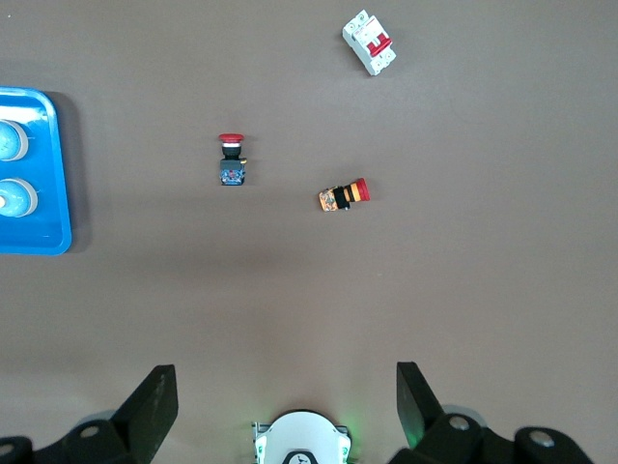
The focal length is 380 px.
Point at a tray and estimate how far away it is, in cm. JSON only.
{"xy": [42, 232], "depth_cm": 63.5}
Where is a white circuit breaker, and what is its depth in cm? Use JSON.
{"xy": [365, 34], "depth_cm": 49.5}
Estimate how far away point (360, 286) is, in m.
0.66
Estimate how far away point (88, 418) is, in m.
0.74
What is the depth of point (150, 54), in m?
0.56
